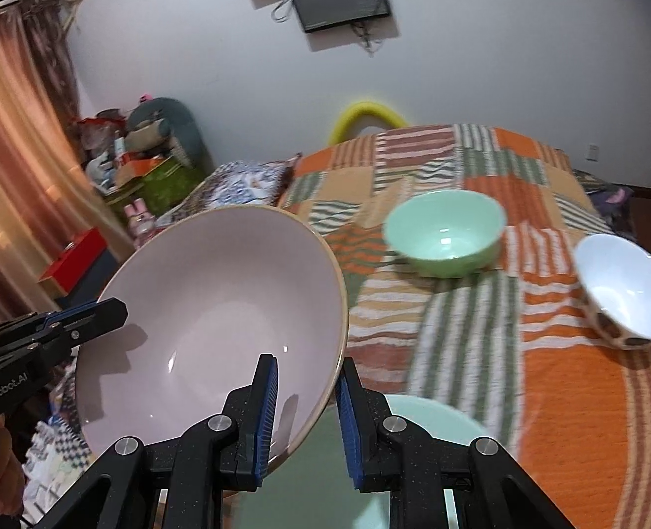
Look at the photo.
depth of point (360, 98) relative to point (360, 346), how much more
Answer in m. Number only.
1.008
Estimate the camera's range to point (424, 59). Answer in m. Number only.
1.097
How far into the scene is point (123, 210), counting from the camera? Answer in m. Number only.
1.385
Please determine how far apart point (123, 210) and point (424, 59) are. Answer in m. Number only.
1.683
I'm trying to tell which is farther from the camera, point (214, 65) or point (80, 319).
point (214, 65)
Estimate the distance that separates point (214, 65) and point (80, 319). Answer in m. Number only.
1.608
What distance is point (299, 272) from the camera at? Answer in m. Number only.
0.152
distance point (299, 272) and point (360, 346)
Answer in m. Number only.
0.161
